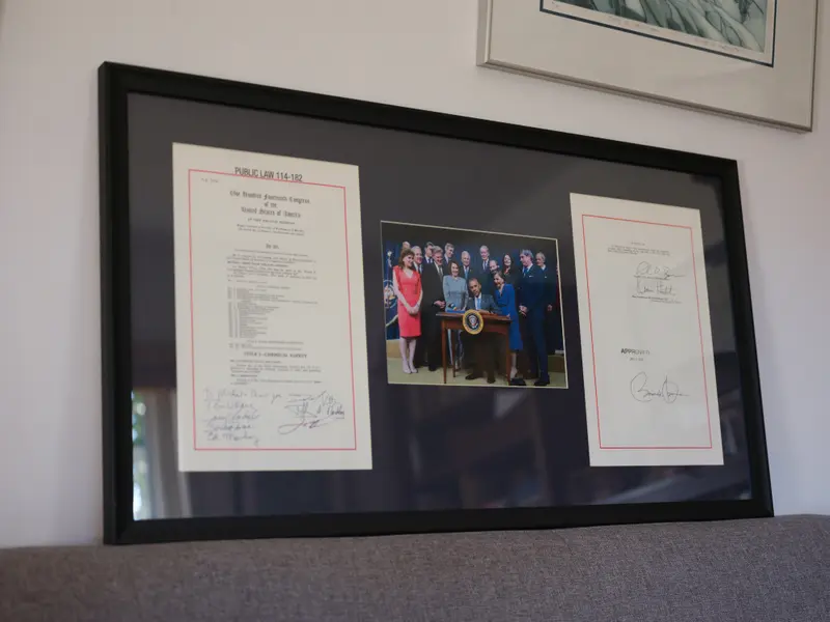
Q1. I need the width of the white document page near 270,312. A rough figure will do.
A1. Roughly 0.2m.

Q2. how big is the white document page near 270,312 lengthwise
A rough figure will do.
A2. Around 0.4m, longest side.

Q3. Guess how far the framed artwork on wall near 411,322 is from the lens. A rough figure will do.
A3. 2.0m or so.

Q4. Does a 0.16m opening suffice to grasp the color photograph near 472,307 across its width? (yes/no)
A4. No.

Q5. The white document page near 270,312 is how far from the camera? A rough figure will do.
A5. It's 1.9m away.

